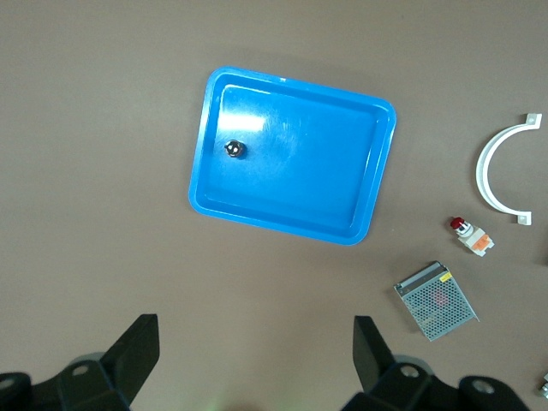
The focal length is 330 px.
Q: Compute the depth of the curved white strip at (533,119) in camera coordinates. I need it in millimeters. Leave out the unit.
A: 571
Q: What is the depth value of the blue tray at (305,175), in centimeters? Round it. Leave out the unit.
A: 62
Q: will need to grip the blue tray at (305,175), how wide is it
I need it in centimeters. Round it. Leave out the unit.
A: 33
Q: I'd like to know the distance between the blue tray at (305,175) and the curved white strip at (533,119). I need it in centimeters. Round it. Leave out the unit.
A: 41
